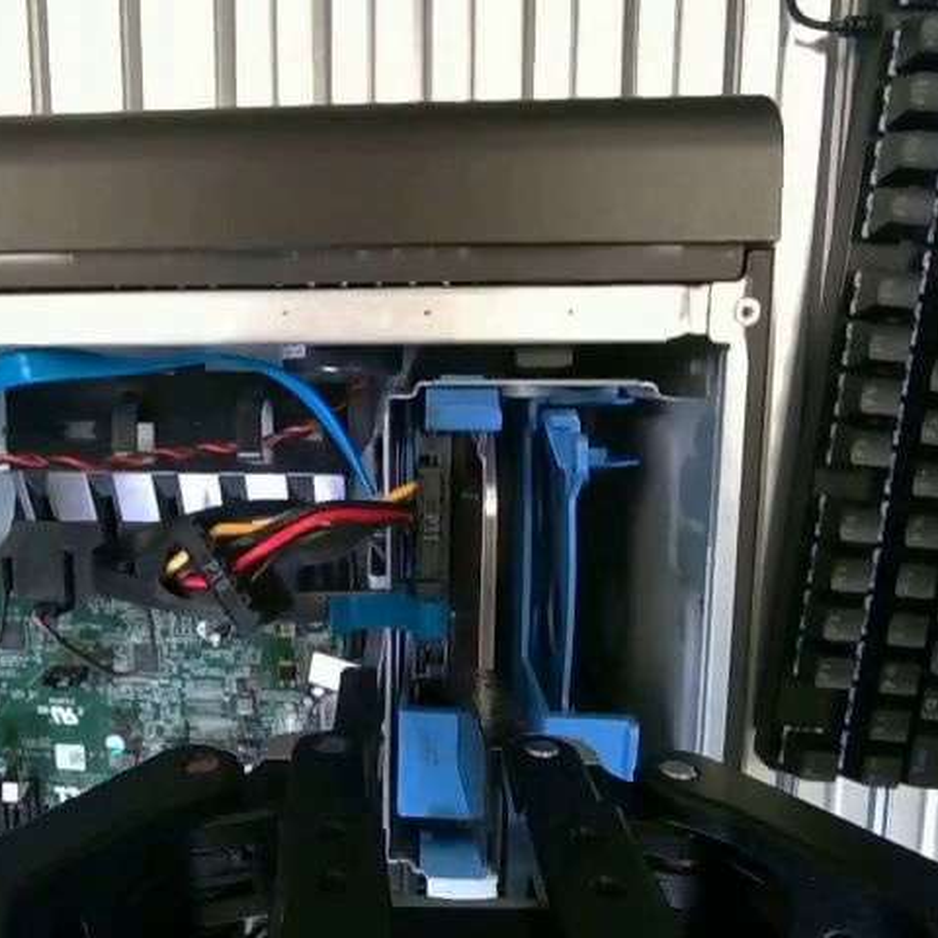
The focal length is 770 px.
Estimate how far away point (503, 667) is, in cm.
21.2
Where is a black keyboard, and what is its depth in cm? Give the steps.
Pixel: (872, 698)
Edge pixels: (871, 63), (871, 784)
Span in the image = 784 − 63 = 721 px
Actual span ≈ 27.7 cm
Depth = focal length × actual span / span in the image = 770 × 27.7 / 721 = 29.6 cm
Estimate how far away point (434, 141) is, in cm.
14.8
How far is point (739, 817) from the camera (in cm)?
9.0
